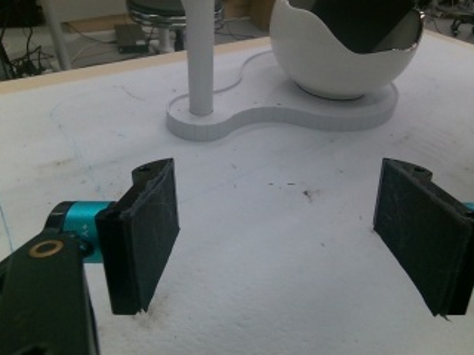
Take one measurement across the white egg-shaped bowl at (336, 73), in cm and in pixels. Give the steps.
True size ≈ 12.1 cm
Edges: (271, 45), (412, 57)
Size in pixels = √((412 - 271)² + (57 - 45)²) = 142 px
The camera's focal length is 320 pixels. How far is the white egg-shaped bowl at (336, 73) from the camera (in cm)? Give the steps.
Depth = focal length · true size / size in pixels = 320 · 12.1 / 142 = 27.3 cm
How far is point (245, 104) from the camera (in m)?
0.290
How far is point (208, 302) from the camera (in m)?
0.161
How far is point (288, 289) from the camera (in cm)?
17.1
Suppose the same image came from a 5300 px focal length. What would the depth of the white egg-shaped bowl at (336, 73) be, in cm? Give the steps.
Depth = focal length · true size / size in pixels = 5300 · 12.1 / 142 = 451.6 cm
